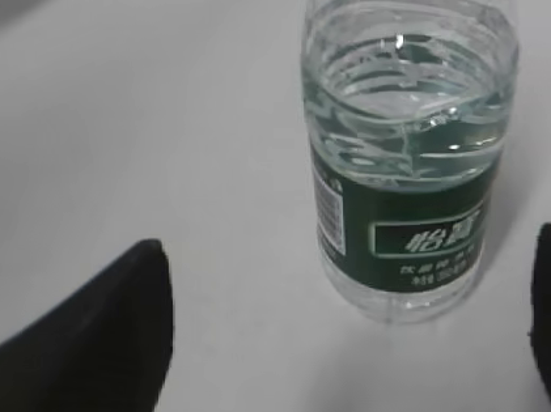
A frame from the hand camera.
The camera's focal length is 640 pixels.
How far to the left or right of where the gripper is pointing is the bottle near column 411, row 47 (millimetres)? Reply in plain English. The left-right offset of the bottle near column 411, row 47 with respect to the end effector is 15 millimetres to the right.
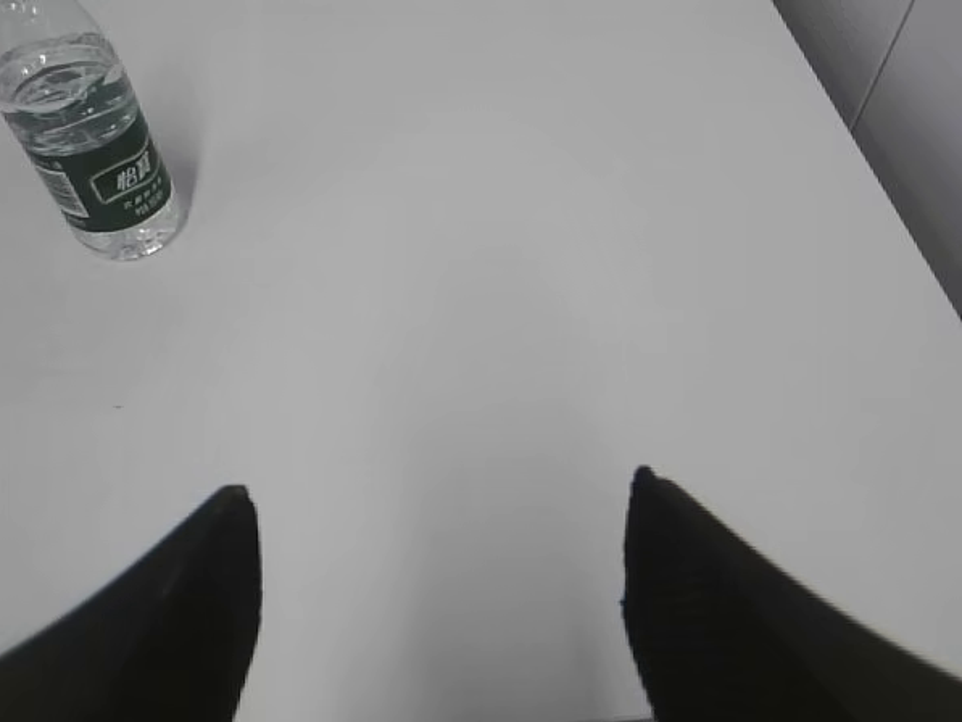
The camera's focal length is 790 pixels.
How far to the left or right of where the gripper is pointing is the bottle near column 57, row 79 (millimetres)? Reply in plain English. The left-right offset of the bottle near column 57, row 79 with respect to the end effector is 168 millimetres to the left.
